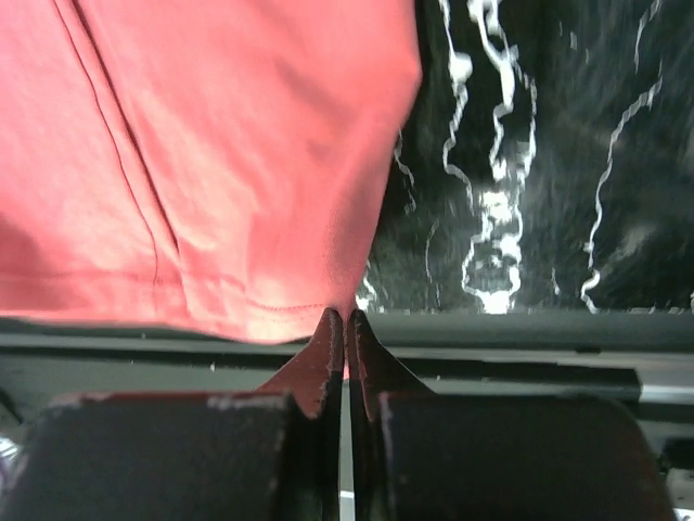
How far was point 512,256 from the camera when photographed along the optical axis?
169 mm

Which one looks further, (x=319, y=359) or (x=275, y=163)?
(x=275, y=163)

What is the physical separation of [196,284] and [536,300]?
0.155 m

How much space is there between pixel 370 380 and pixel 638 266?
0.425 ft

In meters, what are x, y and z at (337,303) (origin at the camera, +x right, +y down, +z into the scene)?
(-0.005, 0.014, 0.153)

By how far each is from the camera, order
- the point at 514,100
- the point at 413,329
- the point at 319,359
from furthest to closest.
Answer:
the point at 413,329, the point at 514,100, the point at 319,359

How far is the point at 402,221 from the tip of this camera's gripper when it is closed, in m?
0.049

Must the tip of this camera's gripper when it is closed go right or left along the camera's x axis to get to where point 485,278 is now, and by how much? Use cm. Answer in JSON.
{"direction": "right", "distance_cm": 5.8}

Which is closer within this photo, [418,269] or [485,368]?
[418,269]

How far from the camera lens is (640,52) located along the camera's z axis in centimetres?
12.2

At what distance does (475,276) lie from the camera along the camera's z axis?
0.584 ft

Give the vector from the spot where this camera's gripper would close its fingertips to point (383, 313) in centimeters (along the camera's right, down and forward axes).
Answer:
(1.7, 0.3, 5.2)

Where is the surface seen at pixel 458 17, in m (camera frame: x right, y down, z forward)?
(0.032, -0.075, 0.128)

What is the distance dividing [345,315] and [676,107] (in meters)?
0.120

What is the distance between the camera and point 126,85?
6.26 inches

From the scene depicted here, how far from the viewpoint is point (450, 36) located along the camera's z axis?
0.430 ft

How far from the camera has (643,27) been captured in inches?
4.68

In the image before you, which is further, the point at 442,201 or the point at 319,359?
the point at 442,201

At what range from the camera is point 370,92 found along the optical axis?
140mm

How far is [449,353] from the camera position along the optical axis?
0.705 feet

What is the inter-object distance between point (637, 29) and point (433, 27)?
5.7 centimetres

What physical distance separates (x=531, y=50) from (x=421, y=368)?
0.497ft

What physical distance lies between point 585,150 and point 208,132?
135mm

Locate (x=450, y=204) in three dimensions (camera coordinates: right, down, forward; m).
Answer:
(0.038, -0.023, 0.163)

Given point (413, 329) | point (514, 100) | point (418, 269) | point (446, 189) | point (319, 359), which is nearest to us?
point (319, 359)

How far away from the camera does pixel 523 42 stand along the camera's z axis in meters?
0.128

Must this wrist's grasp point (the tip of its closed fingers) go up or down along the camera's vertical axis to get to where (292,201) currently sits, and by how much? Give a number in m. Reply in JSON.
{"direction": "up", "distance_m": 0.044}
